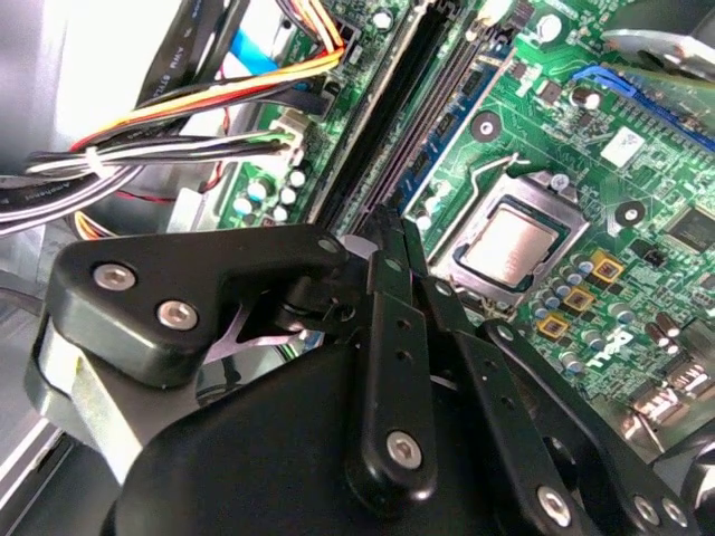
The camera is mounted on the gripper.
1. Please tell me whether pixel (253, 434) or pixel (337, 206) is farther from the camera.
pixel (337, 206)
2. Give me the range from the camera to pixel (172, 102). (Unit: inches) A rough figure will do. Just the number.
5
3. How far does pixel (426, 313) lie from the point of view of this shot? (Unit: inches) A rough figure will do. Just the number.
5
